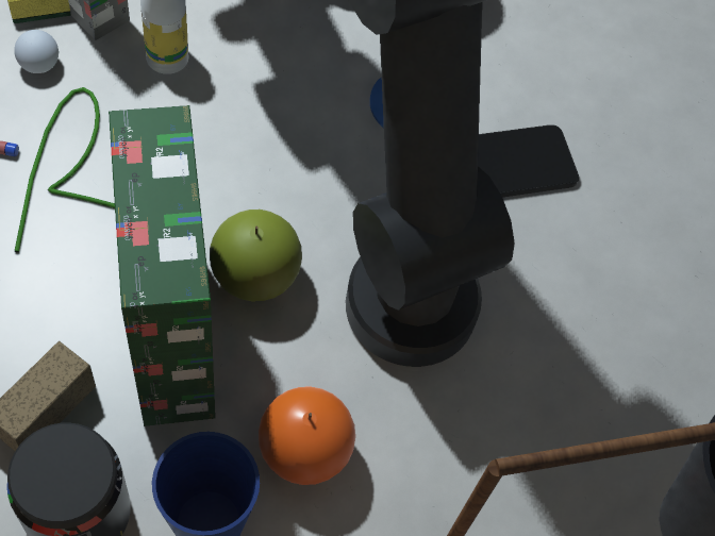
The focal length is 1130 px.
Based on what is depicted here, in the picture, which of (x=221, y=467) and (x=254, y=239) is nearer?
(x=221, y=467)

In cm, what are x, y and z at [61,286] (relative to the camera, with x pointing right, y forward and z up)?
(-26.7, 101.4, -1.7)

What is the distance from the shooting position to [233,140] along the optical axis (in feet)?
3.64

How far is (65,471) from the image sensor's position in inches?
32.60

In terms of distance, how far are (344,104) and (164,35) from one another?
7.53 inches

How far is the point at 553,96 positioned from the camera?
117.4cm

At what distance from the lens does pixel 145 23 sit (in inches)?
42.83

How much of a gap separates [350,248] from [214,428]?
0.22m

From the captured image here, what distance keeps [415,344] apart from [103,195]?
0.33 meters

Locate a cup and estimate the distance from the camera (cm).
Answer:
(205, 485), 92.0 cm

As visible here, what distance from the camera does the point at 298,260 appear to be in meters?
0.99

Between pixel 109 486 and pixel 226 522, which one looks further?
pixel 226 522

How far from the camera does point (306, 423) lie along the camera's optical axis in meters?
0.89

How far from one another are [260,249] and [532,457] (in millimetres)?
531

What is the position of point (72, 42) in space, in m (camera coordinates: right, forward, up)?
(-0.291, 1.150, 0.231)

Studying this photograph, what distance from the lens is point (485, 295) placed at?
41.39 inches

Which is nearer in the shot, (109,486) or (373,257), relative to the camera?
(109,486)

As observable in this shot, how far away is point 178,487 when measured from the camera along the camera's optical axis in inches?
35.15

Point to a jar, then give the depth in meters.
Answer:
[68,484], 0.824 meters
